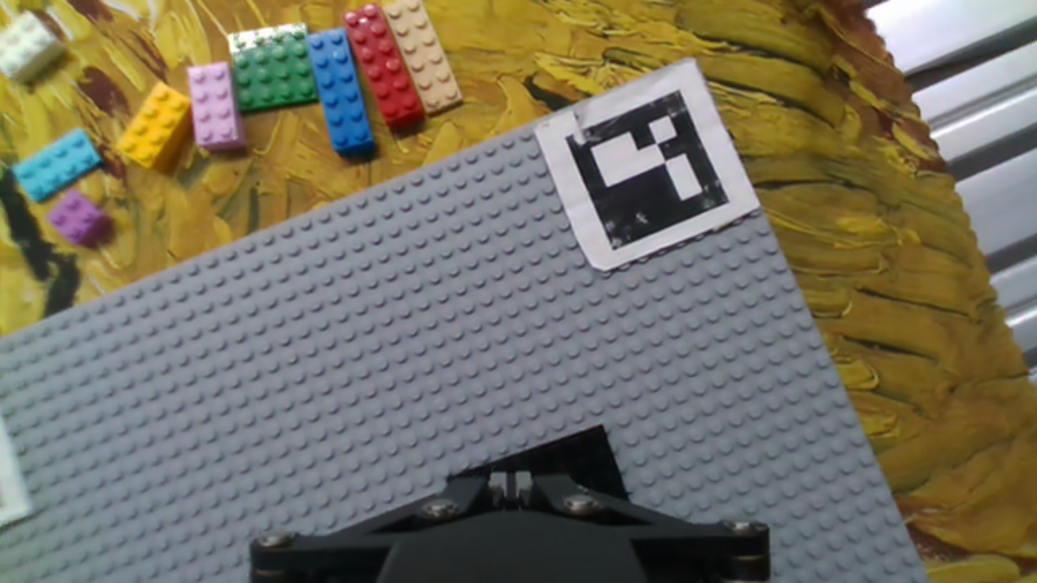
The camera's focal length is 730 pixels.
* **the light-blue brick located at column 59, row 165 width, estimated:** 0.7 inches
* **the pink brick located at column 213, row 106 length estimate:** 1.4 inches
* **width of the pink brick located at column 213, row 106:** 0.7 inches
* **max dimension of the yellow brick located at column 157, row 125:** 1.3 inches
* **length estimate for the light-blue brick located at column 59, row 165:** 1.3 inches
